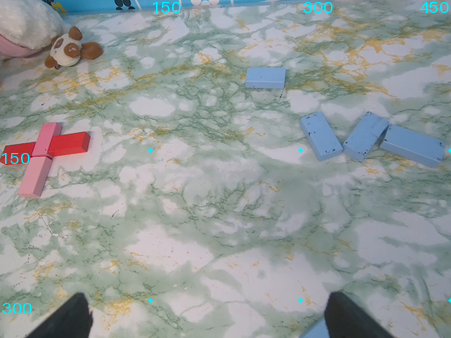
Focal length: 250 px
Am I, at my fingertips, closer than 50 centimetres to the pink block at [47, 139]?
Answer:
yep
